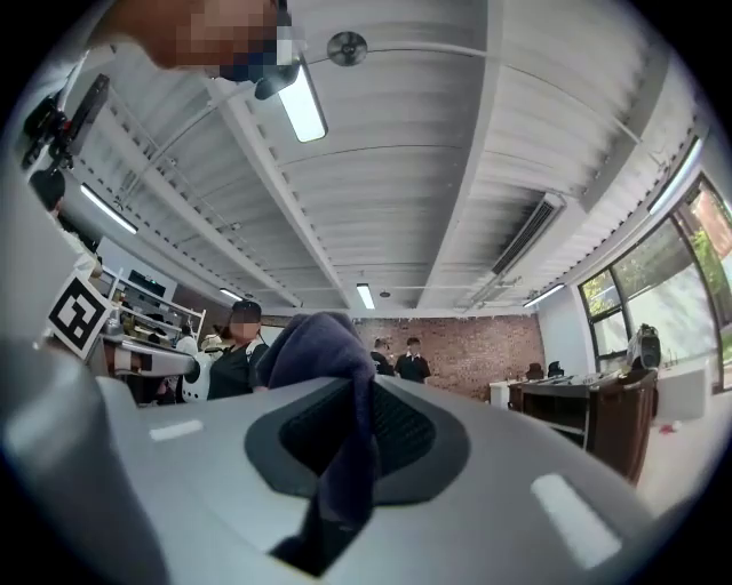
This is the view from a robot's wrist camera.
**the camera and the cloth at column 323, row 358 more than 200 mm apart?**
No.

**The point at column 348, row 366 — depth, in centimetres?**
The point at column 348, row 366 sits about 10.1 cm away.

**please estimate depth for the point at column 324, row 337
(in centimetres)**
Looks like 11.0 cm.

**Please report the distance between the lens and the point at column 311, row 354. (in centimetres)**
The camera is 10.6 cm from the point at column 311, row 354.

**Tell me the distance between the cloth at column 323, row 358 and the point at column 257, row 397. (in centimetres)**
My estimate is 4.6 cm.

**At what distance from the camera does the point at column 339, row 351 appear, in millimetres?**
The point at column 339, row 351 sits about 105 mm away.

